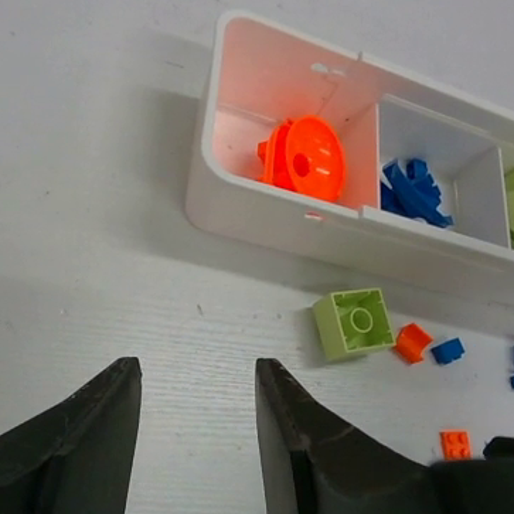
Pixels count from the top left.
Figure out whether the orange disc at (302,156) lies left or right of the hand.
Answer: Right.
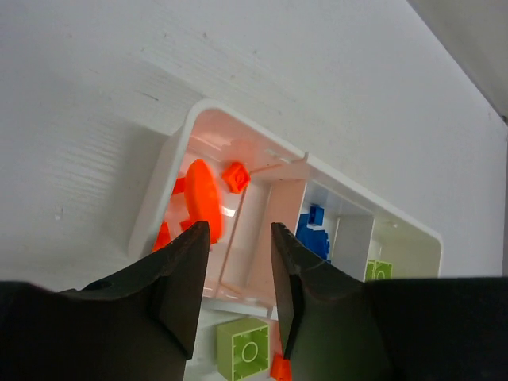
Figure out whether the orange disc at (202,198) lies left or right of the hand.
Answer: Left.
